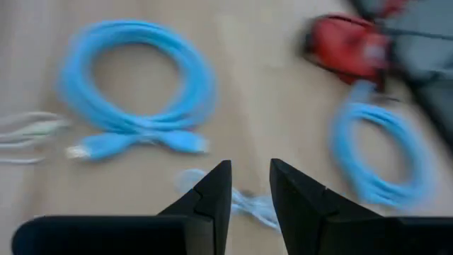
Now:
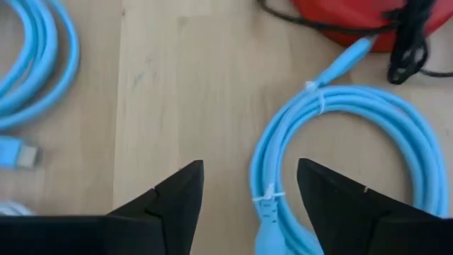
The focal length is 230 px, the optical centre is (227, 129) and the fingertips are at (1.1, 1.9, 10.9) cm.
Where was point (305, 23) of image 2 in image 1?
[332, 70]
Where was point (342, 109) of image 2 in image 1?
[367, 117]
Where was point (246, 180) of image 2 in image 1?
[330, 156]
